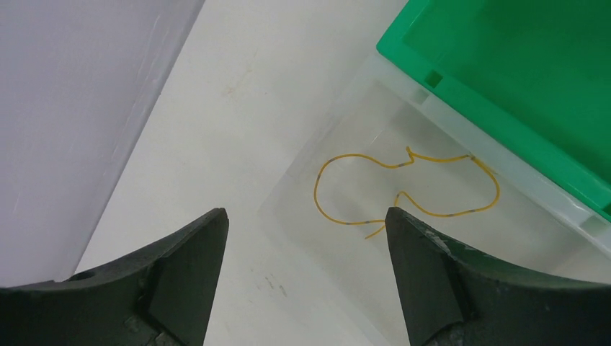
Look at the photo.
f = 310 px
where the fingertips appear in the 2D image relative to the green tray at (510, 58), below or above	below
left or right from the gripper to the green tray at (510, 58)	right
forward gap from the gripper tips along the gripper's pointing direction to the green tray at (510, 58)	10 centimeters
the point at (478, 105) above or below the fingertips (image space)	above
